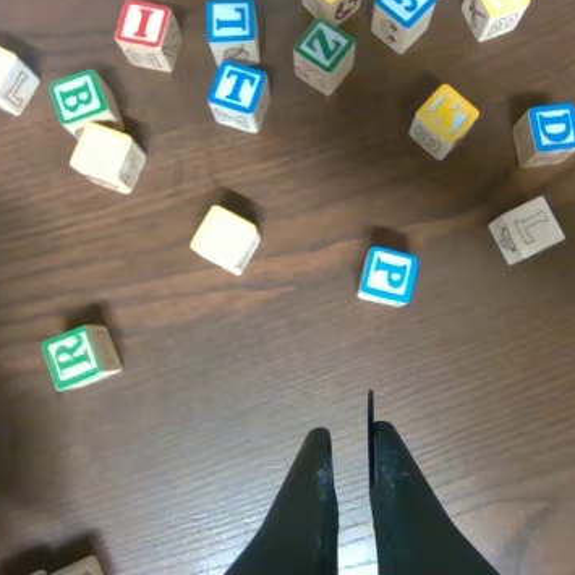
The real-world width of the cube at pixel (527,229) is close to 38 mm.
